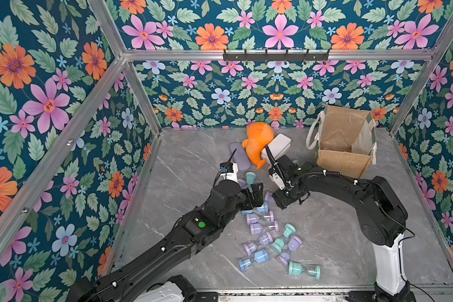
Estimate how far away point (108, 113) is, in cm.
90.7
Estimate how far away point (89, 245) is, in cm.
80.8
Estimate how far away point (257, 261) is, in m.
0.823
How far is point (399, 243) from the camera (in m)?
0.573
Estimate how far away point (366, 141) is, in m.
0.984
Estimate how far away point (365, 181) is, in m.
0.574
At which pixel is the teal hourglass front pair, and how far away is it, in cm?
(294, 268), 78.9 cm
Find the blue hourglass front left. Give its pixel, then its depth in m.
(243, 263), 0.800 m
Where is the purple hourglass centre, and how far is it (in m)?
(250, 247), 0.834 m
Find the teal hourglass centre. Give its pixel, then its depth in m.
(289, 229), 0.883 m
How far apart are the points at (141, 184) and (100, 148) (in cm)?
26.7
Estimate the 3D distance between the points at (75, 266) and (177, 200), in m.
0.360
